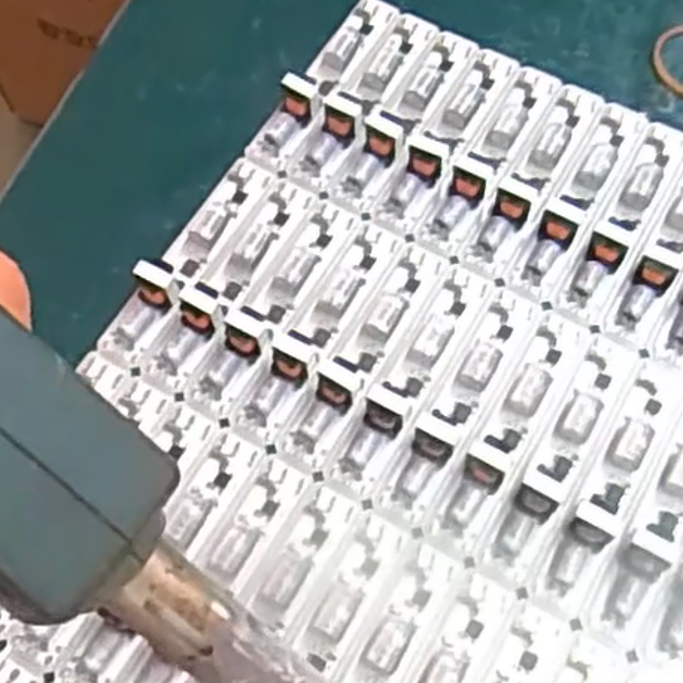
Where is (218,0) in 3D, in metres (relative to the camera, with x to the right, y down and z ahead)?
(-0.042, -0.117, 0.334)

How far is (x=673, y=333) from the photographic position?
0.268 metres

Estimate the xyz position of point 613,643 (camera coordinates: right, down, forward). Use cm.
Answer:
(6.7, 7.4, 23.8)

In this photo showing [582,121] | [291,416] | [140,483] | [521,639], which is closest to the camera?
[140,483]

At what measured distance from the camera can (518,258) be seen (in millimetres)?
281

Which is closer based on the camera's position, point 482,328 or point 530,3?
point 482,328

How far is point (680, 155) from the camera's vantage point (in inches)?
11.55

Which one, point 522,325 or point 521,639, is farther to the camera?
point 522,325

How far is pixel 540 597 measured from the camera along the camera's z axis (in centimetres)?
24.4

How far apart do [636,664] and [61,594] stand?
0.158m

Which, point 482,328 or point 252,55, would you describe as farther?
point 252,55

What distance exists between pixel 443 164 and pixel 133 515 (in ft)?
0.601

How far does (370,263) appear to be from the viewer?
0.936 ft

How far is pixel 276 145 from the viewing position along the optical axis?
0.992 ft

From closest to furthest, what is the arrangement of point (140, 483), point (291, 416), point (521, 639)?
point (140, 483) < point (521, 639) < point (291, 416)

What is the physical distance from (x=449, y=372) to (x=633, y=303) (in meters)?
0.055

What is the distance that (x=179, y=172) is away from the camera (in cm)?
30.2

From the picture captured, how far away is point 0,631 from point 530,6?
248 millimetres

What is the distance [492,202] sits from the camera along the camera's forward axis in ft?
0.932

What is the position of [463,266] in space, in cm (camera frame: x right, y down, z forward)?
(3.6, -2.2, 28.3)

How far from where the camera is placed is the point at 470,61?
31.3 centimetres

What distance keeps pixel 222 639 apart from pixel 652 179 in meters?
0.204
